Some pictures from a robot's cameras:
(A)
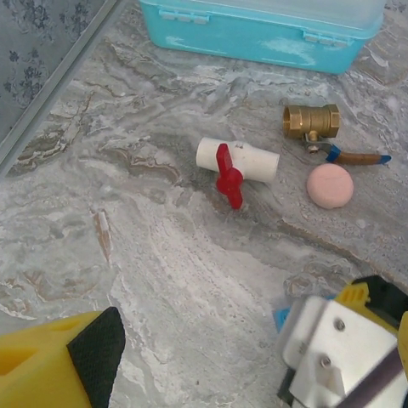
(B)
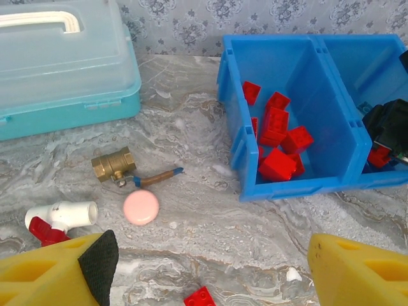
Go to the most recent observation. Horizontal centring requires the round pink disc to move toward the right.
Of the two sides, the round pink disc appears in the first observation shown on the right.
